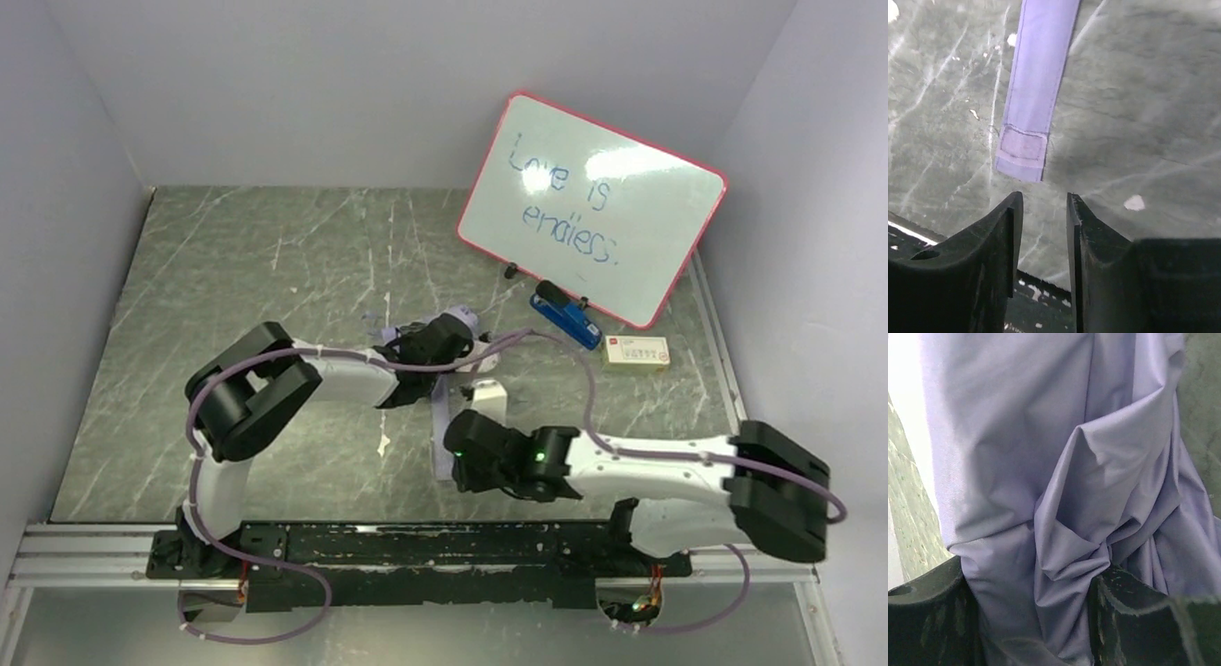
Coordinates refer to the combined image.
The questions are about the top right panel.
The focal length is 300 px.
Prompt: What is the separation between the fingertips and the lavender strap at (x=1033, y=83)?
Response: My estimate: 6.3 cm.

